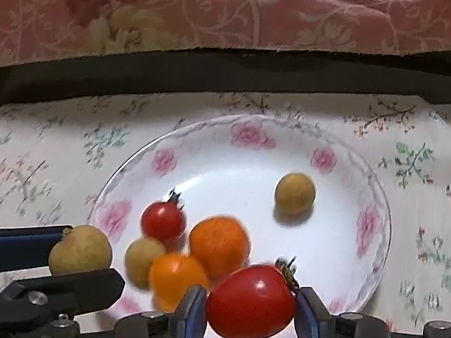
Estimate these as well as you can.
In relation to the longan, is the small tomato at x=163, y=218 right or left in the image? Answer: right
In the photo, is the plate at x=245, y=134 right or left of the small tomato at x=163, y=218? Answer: right
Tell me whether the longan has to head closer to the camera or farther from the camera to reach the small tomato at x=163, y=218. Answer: farther
